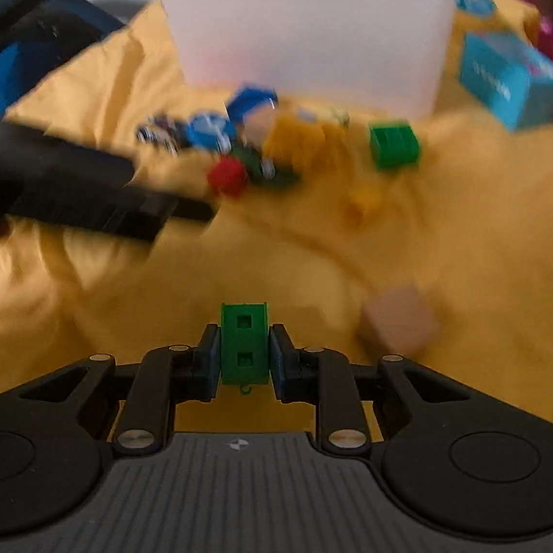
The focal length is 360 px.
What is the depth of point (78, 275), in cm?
21.8
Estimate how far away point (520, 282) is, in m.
0.167
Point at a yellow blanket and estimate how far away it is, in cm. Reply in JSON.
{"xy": [466, 234], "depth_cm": 19.4}
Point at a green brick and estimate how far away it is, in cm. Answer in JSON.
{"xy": [245, 344], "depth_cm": 13.2}
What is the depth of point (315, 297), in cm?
18.9
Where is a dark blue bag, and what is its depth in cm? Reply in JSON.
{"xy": [7, 55], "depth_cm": 53.9}
